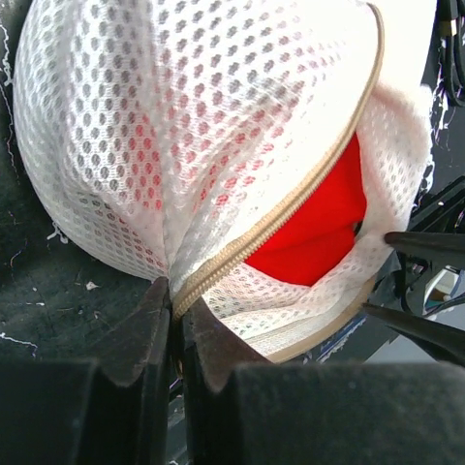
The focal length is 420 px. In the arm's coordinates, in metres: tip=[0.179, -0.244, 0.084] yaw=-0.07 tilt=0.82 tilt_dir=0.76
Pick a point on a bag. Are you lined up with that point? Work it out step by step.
Bag: pixel (196, 104)
Going straight down, the gripper lands at: (92, 237)
Error right in the image ~ -0.007 m (measured parallel to the ground, though from here the point appears right of the landing spot)
Error up in the image ~ 0.062 m
Image right, in the arm's axes = (cos(yaw), sin(yaw)) = (cos(-0.07), sin(-0.07)) = (0.998, -0.070)
Image up, in the arm's axes = (-sin(yaw), cos(yaw)) = (0.070, 0.998)
Move = error right * image right + error up * image up = -0.007 * (0.998, -0.070) + 0.062 * (0.070, 0.998) = (-0.003, 0.062) m
Goal = tip + move = (0.179, -0.244) + (-0.003, 0.062) = (0.176, -0.182) m
Distance to move = sqrt((-0.003)**2 + 0.062**2) = 0.062 m
Lined up (within 0.02 m)? 0.062 >= 0.02, so no
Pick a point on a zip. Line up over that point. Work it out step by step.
Zip: pixel (241, 247)
Going straight down, the gripper lands at: (92, 237)
Error right in the image ~ -0.006 m (measured parallel to the ground, though from here the point appears right of the landing spot)
Error up in the image ~ 0.026 m (measured parallel to the ground, though from here the point appears below the landing spot)
Image right, in the arm's axes = (cos(yaw), sin(yaw)) = (cos(-0.07), sin(-0.07)) = (0.998, -0.070)
Image up, in the arm's axes = (-sin(yaw), cos(yaw)) = (0.070, 0.998)
Move = error right * image right + error up * image up = -0.006 * (0.998, -0.070) + 0.026 * (0.070, 0.998) = (-0.004, 0.026) m
Goal = tip + move = (0.179, -0.244) + (-0.004, 0.026) = (0.175, -0.218) m
Distance to move = sqrt((-0.004)**2 + 0.026**2) = 0.026 m
Lined up already (within 0.02 m)? 0.026 >= 0.02, so no
